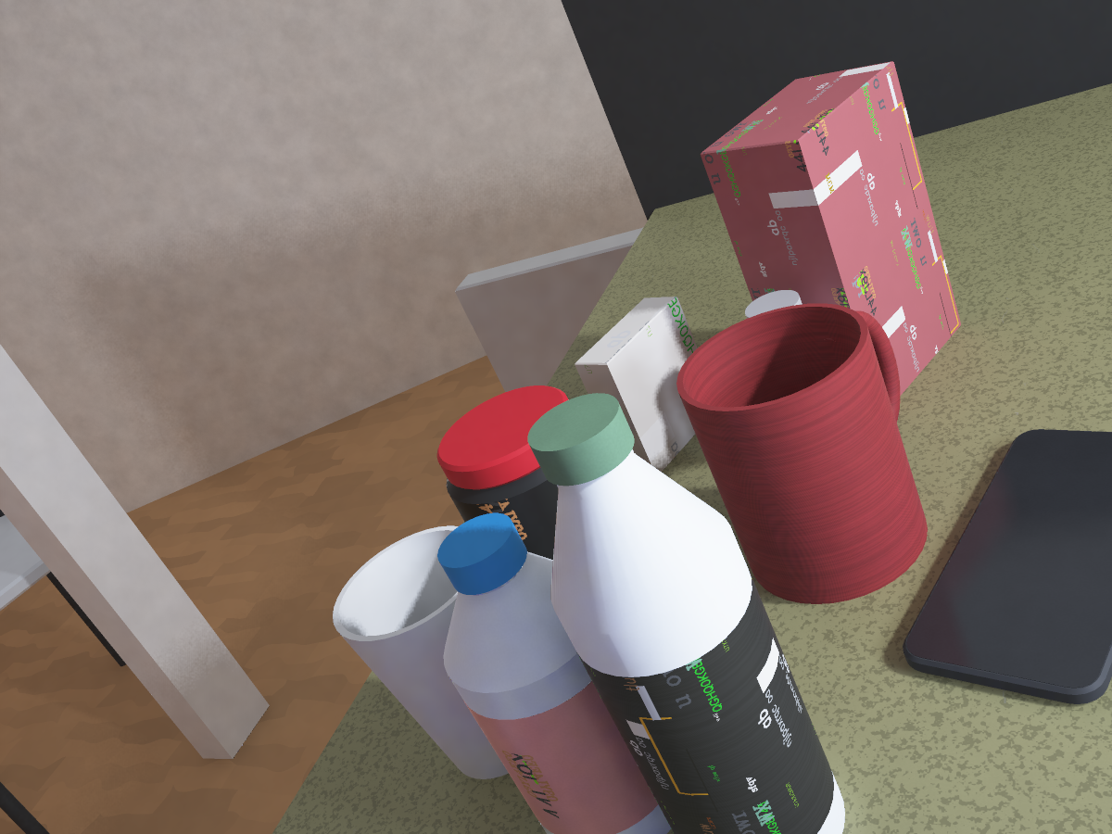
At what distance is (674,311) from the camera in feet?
2.07

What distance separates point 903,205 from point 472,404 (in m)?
2.35

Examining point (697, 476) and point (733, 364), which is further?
point (697, 476)

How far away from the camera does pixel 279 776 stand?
73.15 inches

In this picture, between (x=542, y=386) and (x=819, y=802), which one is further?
(x=542, y=386)

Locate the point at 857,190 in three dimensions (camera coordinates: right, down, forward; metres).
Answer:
(0.161, -0.121, 0.548)

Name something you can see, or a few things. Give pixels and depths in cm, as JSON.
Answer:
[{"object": "phone", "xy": [1029, 576], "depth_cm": 43.2}, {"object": "mug", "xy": [808, 449], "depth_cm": 43.6}]

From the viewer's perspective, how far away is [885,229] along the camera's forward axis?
1.865ft

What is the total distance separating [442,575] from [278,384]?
9.039ft

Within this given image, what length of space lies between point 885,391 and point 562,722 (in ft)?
0.68

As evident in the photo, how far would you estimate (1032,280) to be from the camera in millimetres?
644

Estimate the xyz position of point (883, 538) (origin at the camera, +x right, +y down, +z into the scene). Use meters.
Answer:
(0.147, 0.055, 0.463)

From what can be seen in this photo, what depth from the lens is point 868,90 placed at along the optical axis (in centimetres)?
54.6

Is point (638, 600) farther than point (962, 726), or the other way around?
point (962, 726)

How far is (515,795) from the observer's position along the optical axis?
45.7 centimetres

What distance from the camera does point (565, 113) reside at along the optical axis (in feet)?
9.37

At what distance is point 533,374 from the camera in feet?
6.39

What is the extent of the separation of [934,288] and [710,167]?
15.9 cm
